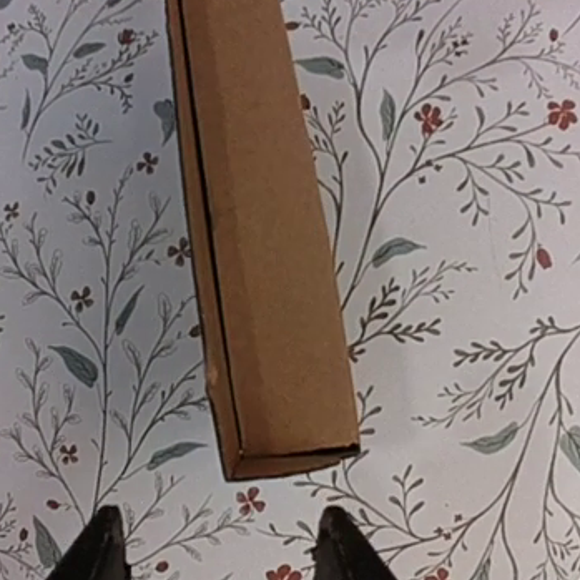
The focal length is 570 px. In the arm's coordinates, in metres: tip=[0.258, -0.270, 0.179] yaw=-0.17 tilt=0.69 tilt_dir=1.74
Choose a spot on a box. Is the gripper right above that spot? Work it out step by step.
Box: at (275, 338)
Spot straight below the gripper: (265, 488)
Gap right in the picture ≈ 0.002 m
Gap up in the picture ≈ 0.039 m
Picture right, in the arm's axes = (cos(yaw), sin(yaw)) = (cos(-0.17), sin(-0.17)) = (0.986, -0.169)
Picture up, in the arm's axes = (-sin(yaw), cos(yaw)) = (0.169, 0.986)
Move = gap right × picture right + gap up × picture up = 0.002 × (0.986, -0.169) + 0.039 × (0.169, 0.986) = (0.009, 0.038) m
Goal = tip + move = (0.258, -0.270) + (0.009, 0.038) = (0.267, -0.232) m
Distance to move = √(0.009² + 0.038²) = 0.039 m
Lined up (within 0.02 m)? 0.039 ≥ 0.02, so no
